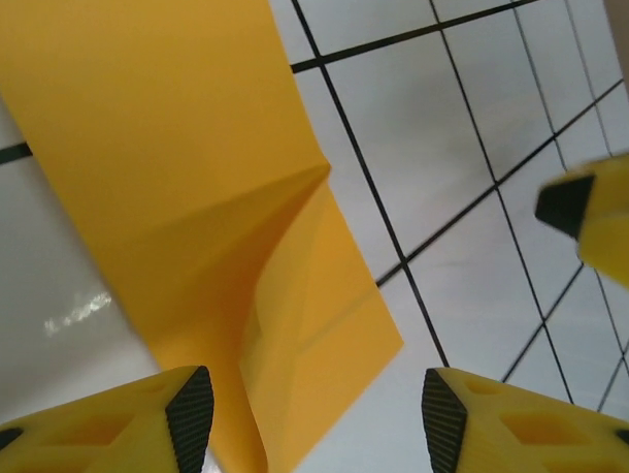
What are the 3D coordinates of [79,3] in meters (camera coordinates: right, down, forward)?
(-0.071, -0.071, 0.122)

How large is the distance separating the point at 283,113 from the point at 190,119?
39 millimetres

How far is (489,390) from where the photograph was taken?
77 millimetres

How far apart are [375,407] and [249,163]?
117mm

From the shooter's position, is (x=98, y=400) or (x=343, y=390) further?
(x=343, y=390)

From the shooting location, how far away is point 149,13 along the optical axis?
13.4 centimetres

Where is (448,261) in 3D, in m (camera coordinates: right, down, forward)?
(0.071, 0.014, 0.218)

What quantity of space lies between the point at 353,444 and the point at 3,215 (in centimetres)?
14.9

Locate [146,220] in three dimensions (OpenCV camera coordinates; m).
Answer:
(-0.053, -0.005, 0.128)

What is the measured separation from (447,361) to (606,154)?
0.957ft

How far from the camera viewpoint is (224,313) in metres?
0.141

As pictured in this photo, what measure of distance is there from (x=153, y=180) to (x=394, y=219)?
0.112 metres

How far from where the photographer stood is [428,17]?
0.228 m

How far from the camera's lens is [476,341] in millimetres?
227

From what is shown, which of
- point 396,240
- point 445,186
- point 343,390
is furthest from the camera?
point 445,186

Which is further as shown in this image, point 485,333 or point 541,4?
point 541,4

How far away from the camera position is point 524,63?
292mm

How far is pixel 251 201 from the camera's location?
0.151 meters

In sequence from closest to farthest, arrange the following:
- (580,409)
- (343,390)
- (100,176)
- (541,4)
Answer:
1. (580,409)
2. (100,176)
3. (343,390)
4. (541,4)

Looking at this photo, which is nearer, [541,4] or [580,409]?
[580,409]

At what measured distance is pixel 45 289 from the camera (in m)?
0.111

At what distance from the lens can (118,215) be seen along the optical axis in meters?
0.124

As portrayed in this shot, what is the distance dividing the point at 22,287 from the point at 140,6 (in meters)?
0.095
